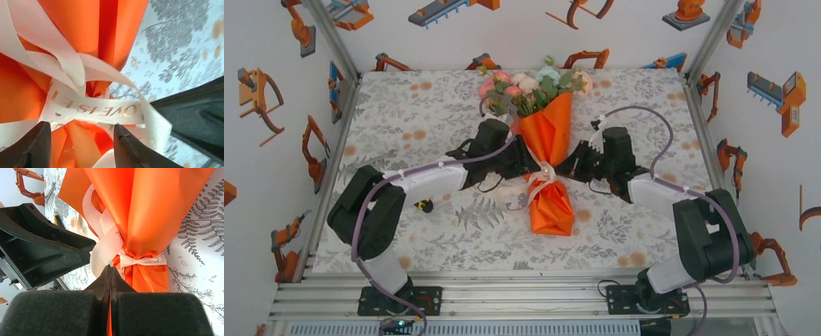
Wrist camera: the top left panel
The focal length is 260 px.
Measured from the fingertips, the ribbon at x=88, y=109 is 16 millimetres away.
